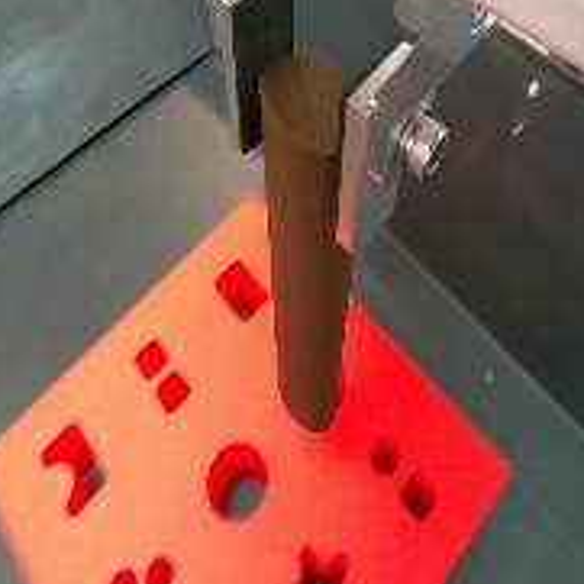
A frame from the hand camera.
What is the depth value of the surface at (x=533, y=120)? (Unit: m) 0.30 meters.
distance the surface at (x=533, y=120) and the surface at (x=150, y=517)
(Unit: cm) 29 centimeters.
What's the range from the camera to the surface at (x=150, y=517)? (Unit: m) 0.29 meters.
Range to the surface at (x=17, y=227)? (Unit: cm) 45 centimeters.
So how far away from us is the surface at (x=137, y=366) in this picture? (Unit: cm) 33 centimeters.
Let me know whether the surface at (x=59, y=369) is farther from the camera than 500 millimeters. No.
